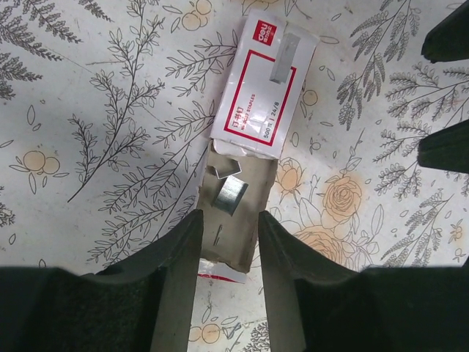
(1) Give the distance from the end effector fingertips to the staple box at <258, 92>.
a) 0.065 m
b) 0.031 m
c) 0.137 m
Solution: a
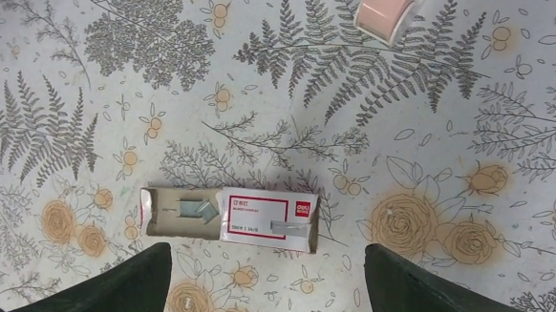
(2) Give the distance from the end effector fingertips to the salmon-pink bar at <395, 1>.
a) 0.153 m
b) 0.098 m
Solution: a
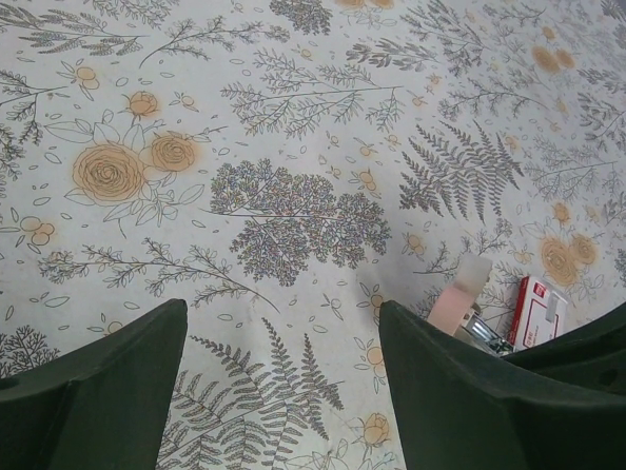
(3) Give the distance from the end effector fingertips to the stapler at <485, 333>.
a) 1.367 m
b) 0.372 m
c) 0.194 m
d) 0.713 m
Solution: c
